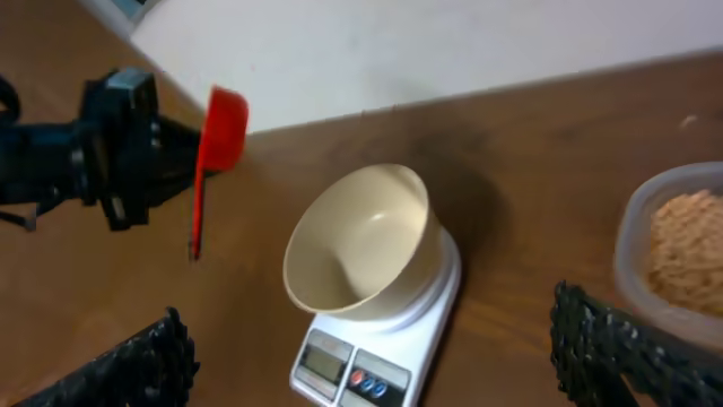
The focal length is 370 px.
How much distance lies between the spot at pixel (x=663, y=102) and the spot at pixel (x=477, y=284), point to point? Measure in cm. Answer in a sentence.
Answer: The vector from the spot at pixel (x=663, y=102) to the spot at pixel (x=477, y=284) has a length of 26.3 cm.
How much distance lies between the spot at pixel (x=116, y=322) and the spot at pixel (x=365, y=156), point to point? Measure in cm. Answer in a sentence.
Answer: The vector from the spot at pixel (x=116, y=322) to the spot at pixel (x=365, y=156) has a length of 63.4 cm.
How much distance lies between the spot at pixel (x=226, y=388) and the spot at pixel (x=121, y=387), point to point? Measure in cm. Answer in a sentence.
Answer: The vector from the spot at pixel (x=226, y=388) to the spot at pixel (x=121, y=387) has a length of 45.8 cm.
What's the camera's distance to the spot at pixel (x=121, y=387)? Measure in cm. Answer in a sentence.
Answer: In this image, the depth of the spot at pixel (x=121, y=387) is roughly 7.3 cm.
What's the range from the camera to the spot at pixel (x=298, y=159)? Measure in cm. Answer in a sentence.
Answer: Measured from the camera, the spot at pixel (x=298, y=159) is 74.7 cm away.
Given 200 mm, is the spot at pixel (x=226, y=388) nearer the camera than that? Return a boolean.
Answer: False
